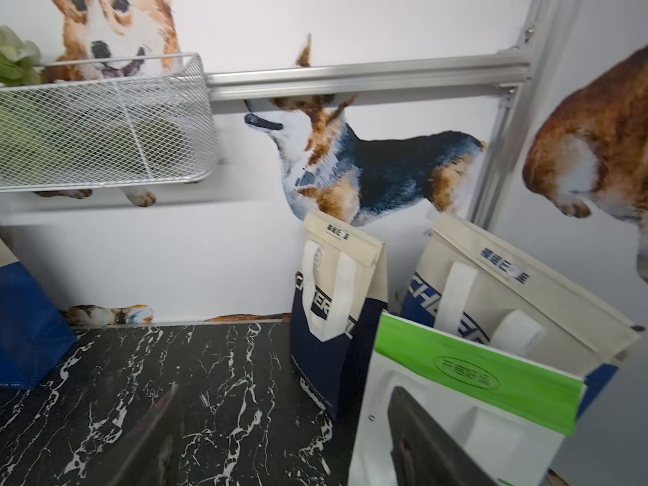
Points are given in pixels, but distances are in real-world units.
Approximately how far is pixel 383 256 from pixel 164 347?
1.493 feet

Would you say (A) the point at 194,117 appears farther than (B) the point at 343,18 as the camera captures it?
No

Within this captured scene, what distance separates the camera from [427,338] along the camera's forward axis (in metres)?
0.208

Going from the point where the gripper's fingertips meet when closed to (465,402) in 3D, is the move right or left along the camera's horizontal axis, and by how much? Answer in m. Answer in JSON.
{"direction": "right", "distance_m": 0.109}

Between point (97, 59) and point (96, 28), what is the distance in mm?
34

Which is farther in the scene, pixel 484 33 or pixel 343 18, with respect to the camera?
pixel 484 33

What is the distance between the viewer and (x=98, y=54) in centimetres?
33.7

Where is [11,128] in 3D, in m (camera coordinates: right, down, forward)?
(-0.347, -0.119, 0.258)

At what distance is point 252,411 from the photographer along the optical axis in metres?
0.411

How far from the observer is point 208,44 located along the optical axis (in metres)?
0.350

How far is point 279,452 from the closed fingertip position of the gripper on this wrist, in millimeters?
356

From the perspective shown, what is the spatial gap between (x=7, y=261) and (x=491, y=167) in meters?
0.786

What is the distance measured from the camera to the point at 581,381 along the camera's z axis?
178 mm

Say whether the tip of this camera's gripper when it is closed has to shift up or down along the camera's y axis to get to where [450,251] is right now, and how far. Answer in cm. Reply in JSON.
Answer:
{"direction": "up", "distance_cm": 4.2}

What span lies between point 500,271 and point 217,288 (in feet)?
1.538

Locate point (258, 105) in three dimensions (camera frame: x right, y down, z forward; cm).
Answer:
(-9.9, -19.1, 39.9)

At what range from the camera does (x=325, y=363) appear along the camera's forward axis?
1.228 ft

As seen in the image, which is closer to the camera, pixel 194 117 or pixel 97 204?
pixel 194 117

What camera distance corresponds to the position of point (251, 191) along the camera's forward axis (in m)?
0.458

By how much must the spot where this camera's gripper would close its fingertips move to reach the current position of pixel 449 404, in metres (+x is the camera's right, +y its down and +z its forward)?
(0.100, 0.056, 0.113)

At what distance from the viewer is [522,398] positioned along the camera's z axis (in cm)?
19.0

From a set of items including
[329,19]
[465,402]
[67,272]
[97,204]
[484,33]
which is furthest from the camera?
[67,272]

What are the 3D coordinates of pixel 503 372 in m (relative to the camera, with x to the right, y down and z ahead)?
(0.114, 0.079, 0.193)

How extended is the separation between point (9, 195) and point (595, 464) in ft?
3.024

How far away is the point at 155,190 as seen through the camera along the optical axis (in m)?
0.436

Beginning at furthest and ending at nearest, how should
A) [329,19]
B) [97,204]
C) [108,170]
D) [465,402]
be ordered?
1. [97,204]
2. [329,19]
3. [108,170]
4. [465,402]

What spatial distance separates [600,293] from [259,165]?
0.461m
